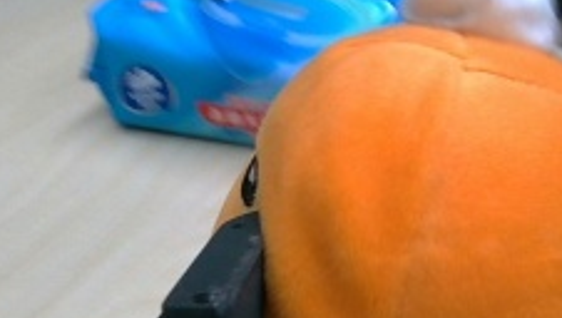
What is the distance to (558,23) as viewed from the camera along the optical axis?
0.113 meters

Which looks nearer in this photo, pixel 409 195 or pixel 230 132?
pixel 409 195

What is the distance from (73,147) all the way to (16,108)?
0.225ft

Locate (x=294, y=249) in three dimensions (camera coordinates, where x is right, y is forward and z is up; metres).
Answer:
(0.002, 0.083, -0.014)

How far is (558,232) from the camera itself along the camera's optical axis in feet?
0.247

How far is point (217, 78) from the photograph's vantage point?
0.294m

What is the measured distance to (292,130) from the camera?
9.2 cm

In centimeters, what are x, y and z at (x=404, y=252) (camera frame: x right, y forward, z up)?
(1.8, 7.6, -1.4)

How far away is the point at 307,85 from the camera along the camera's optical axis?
0.095m

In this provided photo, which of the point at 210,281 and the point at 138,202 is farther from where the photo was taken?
the point at 138,202

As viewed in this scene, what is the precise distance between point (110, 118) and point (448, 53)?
30.2 centimetres

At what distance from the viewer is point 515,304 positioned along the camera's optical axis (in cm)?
7.3

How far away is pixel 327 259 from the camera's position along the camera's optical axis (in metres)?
0.080

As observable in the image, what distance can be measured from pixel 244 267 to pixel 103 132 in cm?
28.6

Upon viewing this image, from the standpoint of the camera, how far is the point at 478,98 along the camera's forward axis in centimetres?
8.2

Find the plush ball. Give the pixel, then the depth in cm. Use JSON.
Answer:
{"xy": [436, 259], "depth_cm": 7.5}

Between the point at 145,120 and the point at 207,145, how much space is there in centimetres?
3.7

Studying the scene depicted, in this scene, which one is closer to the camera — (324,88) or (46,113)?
(324,88)
